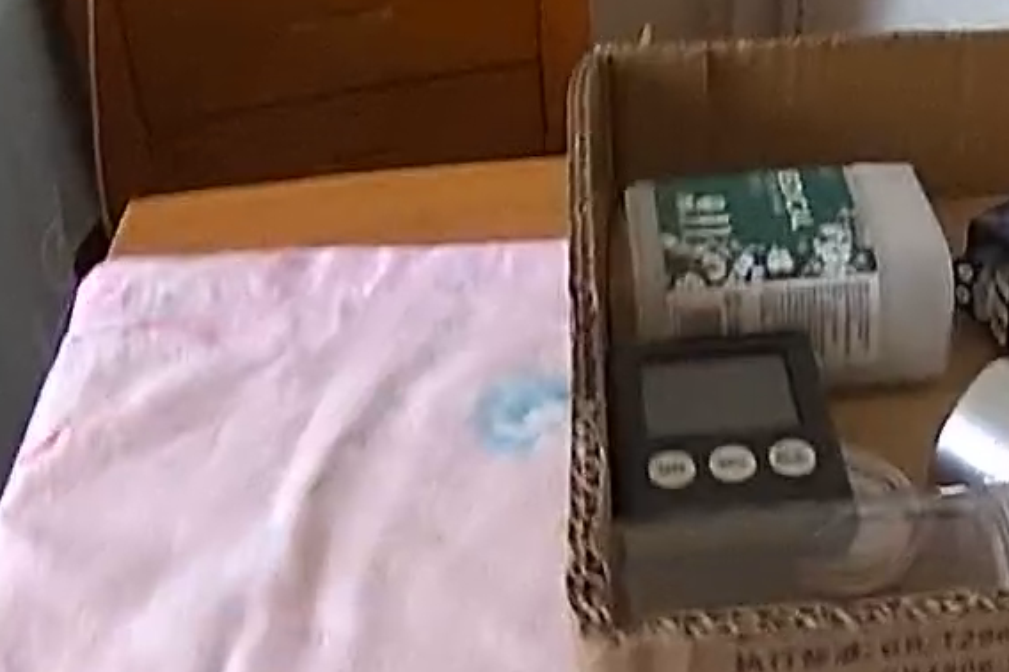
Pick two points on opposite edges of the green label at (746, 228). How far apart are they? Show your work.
True span ~ 5.1 cm
Edge pixels: (662, 236), (855, 220)
Span in the image = sqrt((855 - 662)**2 + (236 - 220)**2) = 194 px
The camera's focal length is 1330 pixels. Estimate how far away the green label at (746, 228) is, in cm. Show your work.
Depth = focal length * true span / span in the image = 1330 * 5.1 / 194 = 35.0 cm
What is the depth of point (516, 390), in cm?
38.3
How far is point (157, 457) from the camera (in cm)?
36.2
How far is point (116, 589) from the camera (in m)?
0.323
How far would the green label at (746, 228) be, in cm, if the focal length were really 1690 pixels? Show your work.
Depth = focal length * true span / span in the image = 1690 * 5.1 / 194 = 44.4 cm
